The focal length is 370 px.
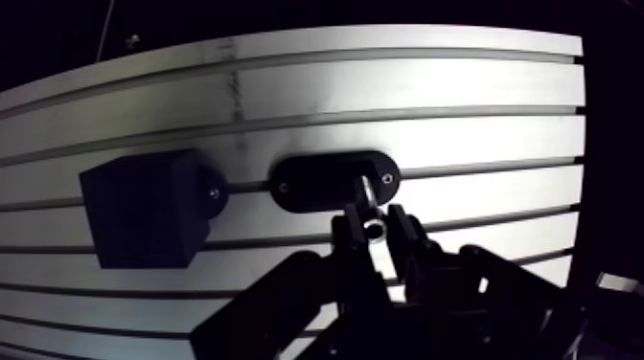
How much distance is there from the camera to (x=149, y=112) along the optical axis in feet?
0.932

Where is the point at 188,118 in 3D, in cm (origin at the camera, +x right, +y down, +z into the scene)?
(-9.7, -5.3, 28.6)

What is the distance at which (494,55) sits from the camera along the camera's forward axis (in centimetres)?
28.0

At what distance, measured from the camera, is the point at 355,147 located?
0.959ft

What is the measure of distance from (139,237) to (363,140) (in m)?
0.186

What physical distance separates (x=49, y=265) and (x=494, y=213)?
457 mm

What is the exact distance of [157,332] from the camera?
341 mm

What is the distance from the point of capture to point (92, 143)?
0.296 meters

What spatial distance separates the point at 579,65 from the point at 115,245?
43.7 centimetres

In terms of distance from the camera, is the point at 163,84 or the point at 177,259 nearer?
the point at 177,259

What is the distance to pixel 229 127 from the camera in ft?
0.973

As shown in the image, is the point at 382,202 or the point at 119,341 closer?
the point at 382,202

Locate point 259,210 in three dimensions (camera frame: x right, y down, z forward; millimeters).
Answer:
(-41, 22, 305)

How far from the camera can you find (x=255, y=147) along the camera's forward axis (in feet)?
0.959

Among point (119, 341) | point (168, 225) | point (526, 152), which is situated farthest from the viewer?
point (119, 341)

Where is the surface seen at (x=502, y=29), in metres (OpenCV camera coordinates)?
(0.170, -0.135, 0.268)

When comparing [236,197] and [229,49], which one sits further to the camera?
[236,197]

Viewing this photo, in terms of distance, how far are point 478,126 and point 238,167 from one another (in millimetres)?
206

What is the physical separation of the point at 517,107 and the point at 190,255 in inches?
11.91

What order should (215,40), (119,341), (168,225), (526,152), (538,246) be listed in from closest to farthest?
1. (168,225)
2. (215,40)
3. (526,152)
4. (538,246)
5. (119,341)

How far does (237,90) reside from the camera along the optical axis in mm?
281

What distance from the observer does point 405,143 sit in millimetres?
292

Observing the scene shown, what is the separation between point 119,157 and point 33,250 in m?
0.177
